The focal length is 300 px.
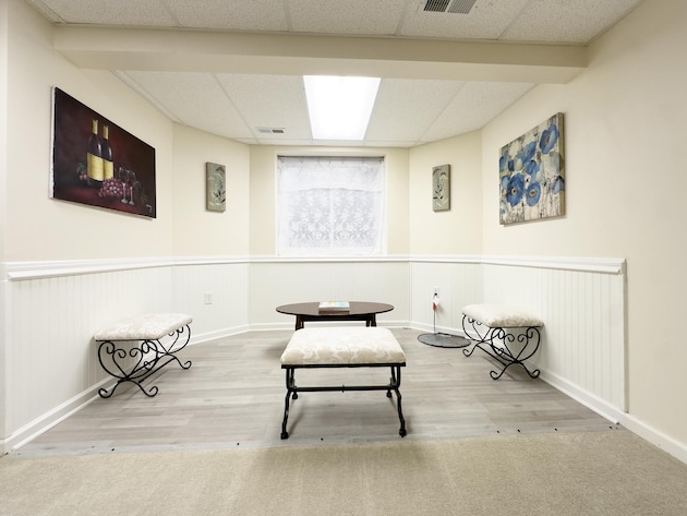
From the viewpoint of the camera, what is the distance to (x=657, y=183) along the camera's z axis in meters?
1.63

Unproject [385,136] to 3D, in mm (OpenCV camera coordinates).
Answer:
(510, -1477, 3666)

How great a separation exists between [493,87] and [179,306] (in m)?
3.78

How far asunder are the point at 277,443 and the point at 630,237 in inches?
92.9

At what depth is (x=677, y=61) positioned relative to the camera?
1.53 metres

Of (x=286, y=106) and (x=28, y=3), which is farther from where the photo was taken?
(x=286, y=106)

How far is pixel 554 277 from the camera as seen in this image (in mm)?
2375

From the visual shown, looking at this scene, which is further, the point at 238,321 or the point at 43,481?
the point at 238,321

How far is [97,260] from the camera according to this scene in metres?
2.22

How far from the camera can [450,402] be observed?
6.88 feet

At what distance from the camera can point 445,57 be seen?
2.02 meters

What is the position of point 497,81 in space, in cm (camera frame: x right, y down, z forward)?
(117, -134, 229)

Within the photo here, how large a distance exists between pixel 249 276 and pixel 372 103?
2572 millimetres

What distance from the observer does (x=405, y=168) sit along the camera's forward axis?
4.12 metres

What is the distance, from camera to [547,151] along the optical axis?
94.7 inches

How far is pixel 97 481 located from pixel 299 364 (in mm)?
1036

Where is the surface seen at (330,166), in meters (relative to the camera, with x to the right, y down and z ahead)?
(-0.17, -1.27, 4.15)

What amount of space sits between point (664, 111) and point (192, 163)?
12.9 ft

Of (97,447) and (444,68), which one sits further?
(444,68)

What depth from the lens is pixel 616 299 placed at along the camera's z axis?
186cm

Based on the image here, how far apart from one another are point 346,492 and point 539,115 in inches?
119

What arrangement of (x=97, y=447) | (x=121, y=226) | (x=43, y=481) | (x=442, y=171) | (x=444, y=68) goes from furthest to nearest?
1. (x=442, y=171)
2. (x=121, y=226)
3. (x=444, y=68)
4. (x=97, y=447)
5. (x=43, y=481)

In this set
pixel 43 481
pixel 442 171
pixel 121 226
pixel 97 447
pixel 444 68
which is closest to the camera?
pixel 43 481
